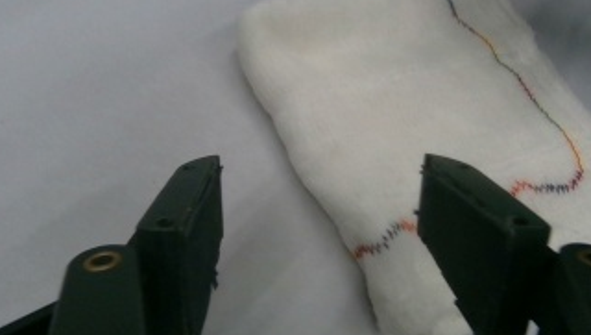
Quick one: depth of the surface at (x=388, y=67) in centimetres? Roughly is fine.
17 cm
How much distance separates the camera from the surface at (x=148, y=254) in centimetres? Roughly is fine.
7 cm
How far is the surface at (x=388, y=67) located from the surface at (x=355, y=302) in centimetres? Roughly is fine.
10 cm
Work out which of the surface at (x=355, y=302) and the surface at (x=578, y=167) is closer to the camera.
the surface at (x=355, y=302)
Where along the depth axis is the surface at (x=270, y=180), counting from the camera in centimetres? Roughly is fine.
15 cm
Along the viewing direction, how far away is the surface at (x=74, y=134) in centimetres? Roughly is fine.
14 cm
